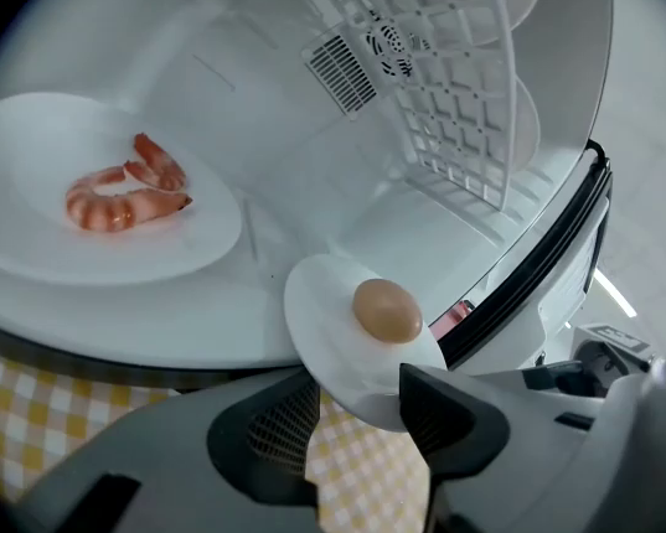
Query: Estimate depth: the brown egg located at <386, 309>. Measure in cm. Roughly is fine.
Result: 11
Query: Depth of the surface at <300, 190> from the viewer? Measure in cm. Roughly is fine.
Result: 23
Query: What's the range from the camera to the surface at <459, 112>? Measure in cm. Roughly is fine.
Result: 12
